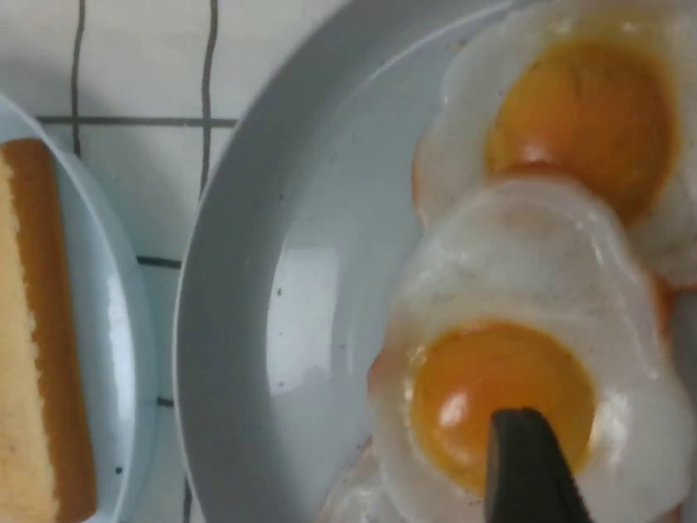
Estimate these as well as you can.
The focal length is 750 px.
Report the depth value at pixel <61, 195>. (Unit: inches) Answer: roughly 9.1 in
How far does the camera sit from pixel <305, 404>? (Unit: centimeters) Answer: roughly 20.0 cm
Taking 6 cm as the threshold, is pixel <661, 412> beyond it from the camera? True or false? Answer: true
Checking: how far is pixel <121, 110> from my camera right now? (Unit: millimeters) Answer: roughly 226 mm
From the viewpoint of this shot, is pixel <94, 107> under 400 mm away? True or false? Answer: true
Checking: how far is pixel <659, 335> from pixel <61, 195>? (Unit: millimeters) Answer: roughly 174 mm
